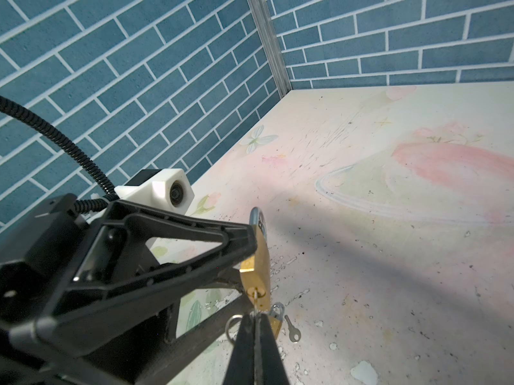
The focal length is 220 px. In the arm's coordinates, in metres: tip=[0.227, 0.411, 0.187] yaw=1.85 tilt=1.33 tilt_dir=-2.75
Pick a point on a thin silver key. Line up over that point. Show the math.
Thin silver key: at (295, 333)
Spot straight below the gripper: below the picture
Gap right in the picture ≈ -0.026 m
Gap up in the picture ≈ 0.052 m
Picture right, in the arm's axes = (cos(yaw), sin(yaw)) = (cos(1.85), sin(1.85)) = (-0.276, 0.961)
Picture up, in the arm's axes = (-sin(yaw), cos(yaw)) = (-0.961, -0.276)
Move = gap right × picture right + gap up × picture up = -0.026 × (-0.276, 0.961) + 0.052 × (-0.961, -0.276) = (-0.043, -0.039) m
Goal = tip + move = (0.227, 0.411) + (-0.043, -0.039) = (0.184, 0.372) m
Length of the move = √((-0.043)² + (-0.039)²) = 0.058 m
Lined up before the move (within 0.02 m)? 0.058 ≥ 0.02, so no
